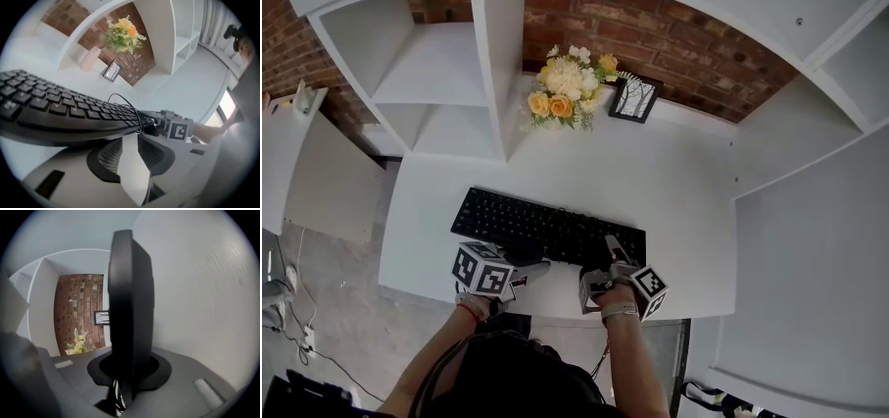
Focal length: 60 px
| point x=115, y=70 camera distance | 0.440 meters |
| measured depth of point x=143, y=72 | 0.776 meters |
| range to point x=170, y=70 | 0.521 meters |
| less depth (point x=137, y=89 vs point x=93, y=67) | point x=93, y=67 |
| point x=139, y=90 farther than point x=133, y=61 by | 0.151 meters |
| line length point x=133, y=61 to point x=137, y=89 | 0.316 meters |
